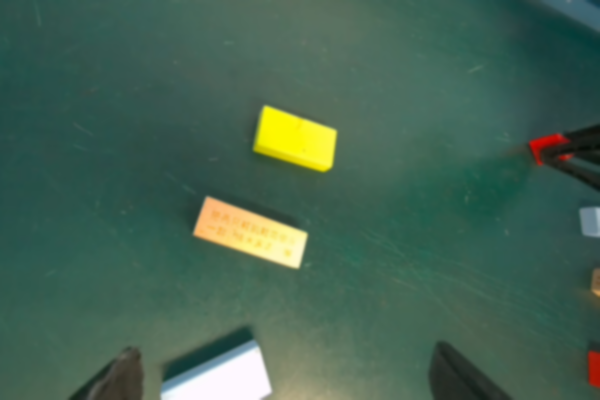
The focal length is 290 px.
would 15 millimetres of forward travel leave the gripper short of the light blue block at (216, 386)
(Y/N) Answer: Y
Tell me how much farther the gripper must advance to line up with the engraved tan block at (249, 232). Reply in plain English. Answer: Estimated 90 millimetres.
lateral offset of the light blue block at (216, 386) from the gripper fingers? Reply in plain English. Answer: My estimate is 42 millimetres left.
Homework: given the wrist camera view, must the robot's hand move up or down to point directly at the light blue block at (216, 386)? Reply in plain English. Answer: In the picture, down.
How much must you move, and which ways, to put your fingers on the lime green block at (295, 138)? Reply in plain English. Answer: Move the gripper 5 millimetres right, 16 millimetres up and 132 millimetres forward.
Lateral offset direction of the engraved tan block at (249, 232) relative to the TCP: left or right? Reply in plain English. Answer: Left, judging by the image.
